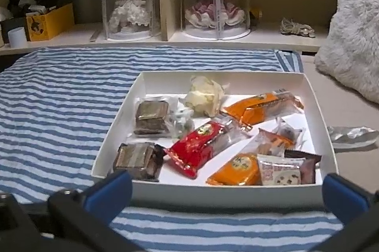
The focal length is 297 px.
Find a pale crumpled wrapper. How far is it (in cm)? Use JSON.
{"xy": [204, 95], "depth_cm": 50.3}
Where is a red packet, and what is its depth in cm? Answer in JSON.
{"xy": [202, 144], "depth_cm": 42.3}
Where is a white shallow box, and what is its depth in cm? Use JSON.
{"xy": [228, 192], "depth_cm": 34.0}
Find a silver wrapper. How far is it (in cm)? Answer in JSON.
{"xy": [353, 135], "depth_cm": 48.7}
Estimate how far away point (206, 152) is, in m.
0.426
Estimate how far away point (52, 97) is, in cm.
54.6
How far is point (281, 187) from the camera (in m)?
0.336
